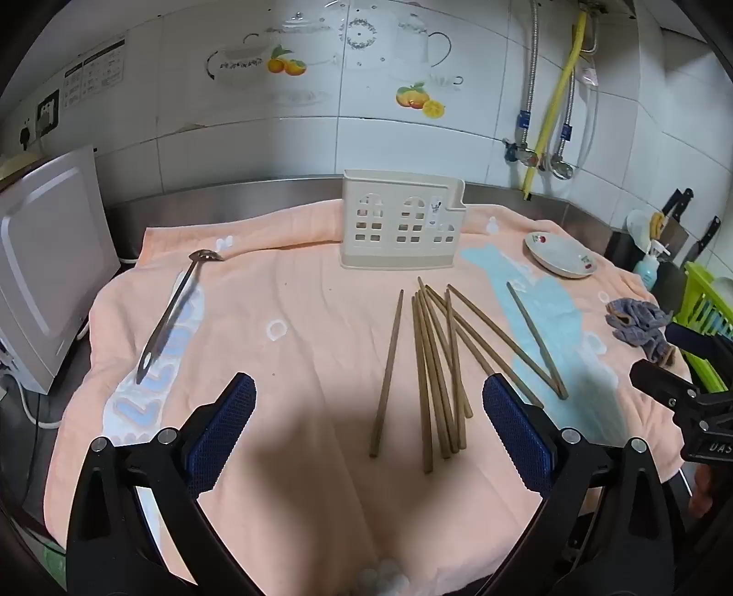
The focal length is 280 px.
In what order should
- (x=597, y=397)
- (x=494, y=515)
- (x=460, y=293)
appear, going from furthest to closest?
(x=460, y=293)
(x=597, y=397)
(x=494, y=515)

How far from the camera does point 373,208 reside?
0.380 metres

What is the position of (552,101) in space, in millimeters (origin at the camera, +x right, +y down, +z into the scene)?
(401, -426, 405)

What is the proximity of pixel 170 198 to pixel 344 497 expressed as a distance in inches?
20.05

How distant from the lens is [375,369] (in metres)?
0.284

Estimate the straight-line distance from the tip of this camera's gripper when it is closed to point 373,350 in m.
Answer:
0.175

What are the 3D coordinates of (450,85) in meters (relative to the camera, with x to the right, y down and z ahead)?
(0.154, -0.398, 0.406)

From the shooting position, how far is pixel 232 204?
43.0 centimetres

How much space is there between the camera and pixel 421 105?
42.6 centimetres

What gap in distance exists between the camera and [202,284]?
364mm

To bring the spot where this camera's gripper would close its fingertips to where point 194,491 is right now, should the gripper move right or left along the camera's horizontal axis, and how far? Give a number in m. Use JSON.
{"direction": "left", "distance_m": 0.048}

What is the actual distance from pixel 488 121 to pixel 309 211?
411 millimetres

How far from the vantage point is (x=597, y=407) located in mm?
241

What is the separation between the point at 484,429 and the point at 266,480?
0.199 metres

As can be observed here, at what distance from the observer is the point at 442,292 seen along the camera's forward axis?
16.05 inches

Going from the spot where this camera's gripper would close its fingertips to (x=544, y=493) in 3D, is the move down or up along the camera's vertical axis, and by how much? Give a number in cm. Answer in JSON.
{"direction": "down", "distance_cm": 1.9}

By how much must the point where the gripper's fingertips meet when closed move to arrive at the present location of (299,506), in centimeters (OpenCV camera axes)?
(-5.2, 12.2, 3.3)

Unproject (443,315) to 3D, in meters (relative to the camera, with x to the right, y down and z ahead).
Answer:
(0.099, 0.025, 0.364)

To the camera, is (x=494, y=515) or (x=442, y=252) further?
(x=442, y=252)

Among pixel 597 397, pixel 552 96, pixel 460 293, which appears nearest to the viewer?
pixel 597 397

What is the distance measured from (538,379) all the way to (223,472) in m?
0.339

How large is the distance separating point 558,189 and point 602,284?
310 millimetres

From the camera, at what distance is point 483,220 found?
0.571 meters

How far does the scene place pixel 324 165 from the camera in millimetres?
461

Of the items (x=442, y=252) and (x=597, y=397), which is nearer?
(x=597, y=397)

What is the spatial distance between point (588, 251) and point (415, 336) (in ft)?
1.786
